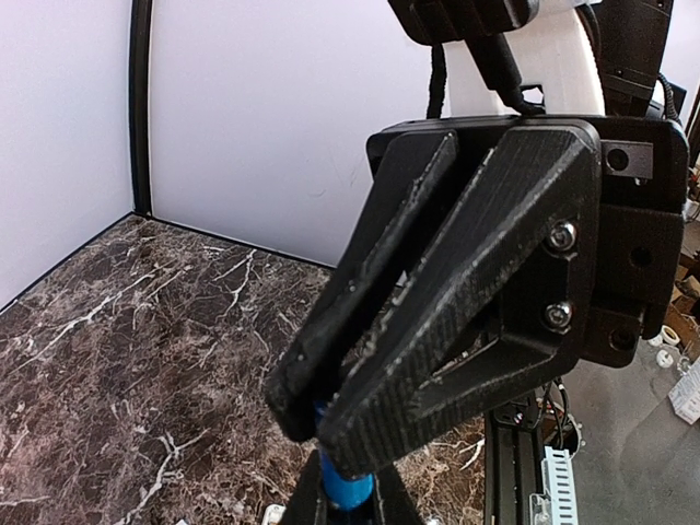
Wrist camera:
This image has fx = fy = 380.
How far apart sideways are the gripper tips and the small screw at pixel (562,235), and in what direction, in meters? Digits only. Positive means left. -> -0.046
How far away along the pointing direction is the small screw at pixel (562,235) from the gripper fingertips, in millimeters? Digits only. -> 7
